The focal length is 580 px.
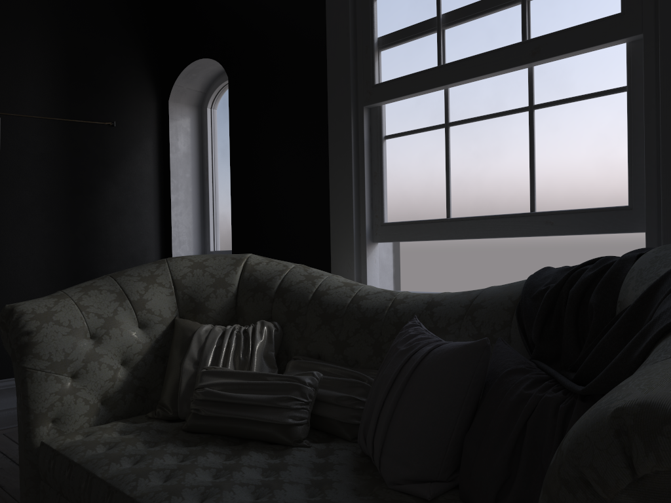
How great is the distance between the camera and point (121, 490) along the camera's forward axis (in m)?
1.76

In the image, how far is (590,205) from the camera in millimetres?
2331

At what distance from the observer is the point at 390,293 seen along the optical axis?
2.44 metres

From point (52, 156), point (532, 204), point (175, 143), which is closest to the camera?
point (532, 204)

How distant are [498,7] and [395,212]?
1065mm

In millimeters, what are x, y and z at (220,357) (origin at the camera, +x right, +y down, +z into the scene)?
(-480, 396, 2427)

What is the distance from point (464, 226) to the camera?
8.90 feet

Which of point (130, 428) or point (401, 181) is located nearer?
point (130, 428)

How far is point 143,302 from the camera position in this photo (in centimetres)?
265

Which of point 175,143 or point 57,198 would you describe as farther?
point 175,143

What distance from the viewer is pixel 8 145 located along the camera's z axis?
3940 millimetres

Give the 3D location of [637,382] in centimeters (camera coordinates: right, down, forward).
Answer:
(41, 16, 78)

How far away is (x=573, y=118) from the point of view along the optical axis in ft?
7.79

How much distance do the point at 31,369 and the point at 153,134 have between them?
2.80 m

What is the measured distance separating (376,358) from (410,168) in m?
1.13

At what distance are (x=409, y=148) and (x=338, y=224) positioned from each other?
1.84 ft

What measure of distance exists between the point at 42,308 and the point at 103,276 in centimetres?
36

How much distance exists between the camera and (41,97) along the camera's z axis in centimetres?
409

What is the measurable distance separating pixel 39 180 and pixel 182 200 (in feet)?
3.53

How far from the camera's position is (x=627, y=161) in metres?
2.23

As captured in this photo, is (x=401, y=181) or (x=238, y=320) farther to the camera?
(x=401, y=181)

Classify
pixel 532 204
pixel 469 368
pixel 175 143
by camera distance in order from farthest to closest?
pixel 175 143, pixel 532 204, pixel 469 368

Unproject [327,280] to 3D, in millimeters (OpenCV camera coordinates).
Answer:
(-38, 80, 2661)
